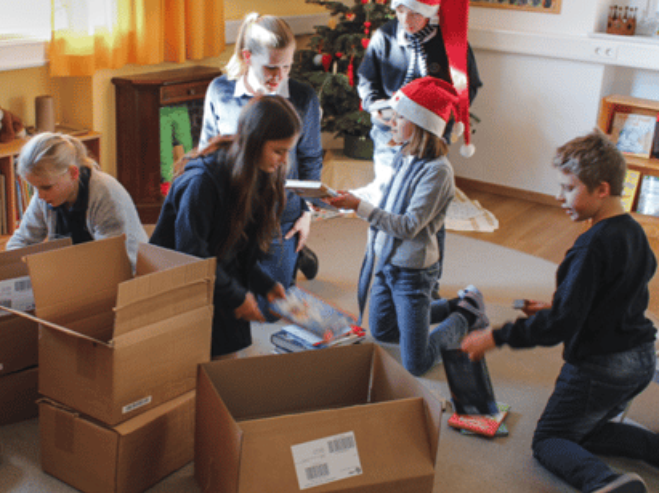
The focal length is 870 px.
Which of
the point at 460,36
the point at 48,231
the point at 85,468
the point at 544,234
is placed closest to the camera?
the point at 85,468

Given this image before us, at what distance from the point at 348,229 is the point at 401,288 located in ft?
5.10

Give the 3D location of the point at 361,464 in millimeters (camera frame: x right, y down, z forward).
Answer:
(79, 548, 2204)

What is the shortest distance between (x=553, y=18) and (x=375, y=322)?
8.38 ft

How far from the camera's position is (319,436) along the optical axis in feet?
7.10

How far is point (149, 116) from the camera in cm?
432

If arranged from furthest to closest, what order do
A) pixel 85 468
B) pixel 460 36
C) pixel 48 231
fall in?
pixel 460 36 > pixel 48 231 > pixel 85 468

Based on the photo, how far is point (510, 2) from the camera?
5179 mm

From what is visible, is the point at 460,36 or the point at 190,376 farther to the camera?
the point at 460,36

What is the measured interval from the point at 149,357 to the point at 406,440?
27.7 inches

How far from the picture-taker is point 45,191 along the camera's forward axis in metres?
2.59

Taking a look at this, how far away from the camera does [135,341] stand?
221 centimetres

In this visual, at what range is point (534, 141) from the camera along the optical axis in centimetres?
532

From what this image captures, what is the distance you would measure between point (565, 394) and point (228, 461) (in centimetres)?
107

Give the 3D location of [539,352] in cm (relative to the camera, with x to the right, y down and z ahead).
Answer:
(81, 41, 345)

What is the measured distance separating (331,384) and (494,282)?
1.79 meters

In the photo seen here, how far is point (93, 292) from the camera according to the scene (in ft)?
8.00

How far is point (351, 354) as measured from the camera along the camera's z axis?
8.27ft

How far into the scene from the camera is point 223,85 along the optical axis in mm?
3420

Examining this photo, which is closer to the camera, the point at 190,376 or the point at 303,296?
the point at 190,376

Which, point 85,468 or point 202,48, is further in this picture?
point 202,48

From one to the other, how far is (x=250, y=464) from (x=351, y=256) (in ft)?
7.46

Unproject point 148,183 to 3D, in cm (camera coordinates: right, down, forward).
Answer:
(-93, -33, 441)
